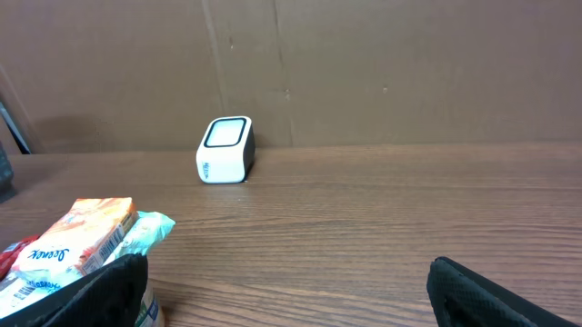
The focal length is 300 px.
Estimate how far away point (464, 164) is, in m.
0.494
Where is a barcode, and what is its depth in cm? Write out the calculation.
Position in the image: (110, 245)
Endpoints: (101, 256), (120, 232)
Apparent size = √((120 − 101)² + (256 − 232)²) = 31 px
Physical size ≈ 2.3 cm
Distance from the camera = focal length × physical size / apparent size = 300 × 2.3 / 31 = 22.3 cm
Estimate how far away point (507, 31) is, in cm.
47.7
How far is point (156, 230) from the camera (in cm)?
26.4
